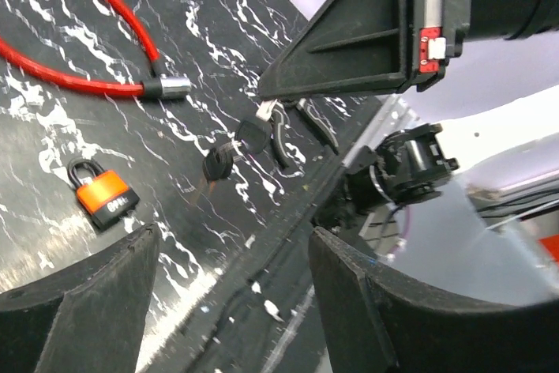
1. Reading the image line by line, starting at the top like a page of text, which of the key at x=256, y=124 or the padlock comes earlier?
the key
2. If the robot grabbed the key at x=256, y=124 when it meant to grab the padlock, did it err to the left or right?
right
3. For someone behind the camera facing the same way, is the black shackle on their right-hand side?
no
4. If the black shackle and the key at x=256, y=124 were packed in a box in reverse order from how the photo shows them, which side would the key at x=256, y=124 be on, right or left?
left
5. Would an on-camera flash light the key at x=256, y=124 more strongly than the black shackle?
yes
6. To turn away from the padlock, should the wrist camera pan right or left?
right
